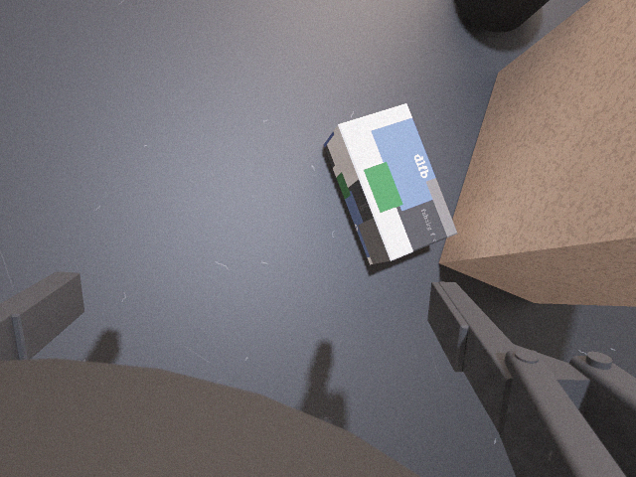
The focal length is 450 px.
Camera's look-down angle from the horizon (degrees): 76°
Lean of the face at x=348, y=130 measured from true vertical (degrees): 89°
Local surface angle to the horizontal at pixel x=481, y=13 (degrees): 89°
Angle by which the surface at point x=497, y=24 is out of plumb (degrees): 1°
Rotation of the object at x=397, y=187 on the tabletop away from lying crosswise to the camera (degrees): 69°
